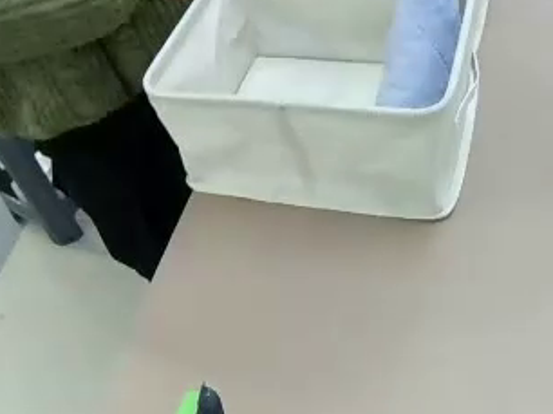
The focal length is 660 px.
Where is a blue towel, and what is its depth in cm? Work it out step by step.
Pixel: (423, 33)
Opposite edges: (397, 11), (459, 23)
Apparent size = √((459 - 397)² + (23 - 11)²) = 63 px
Real size ≈ 5.9 cm
Distance = focal length × real size / apparent size = 660 × 5.9 / 63 = 61.8 cm
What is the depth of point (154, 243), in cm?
103.4
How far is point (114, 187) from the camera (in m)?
0.91
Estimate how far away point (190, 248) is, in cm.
62.6
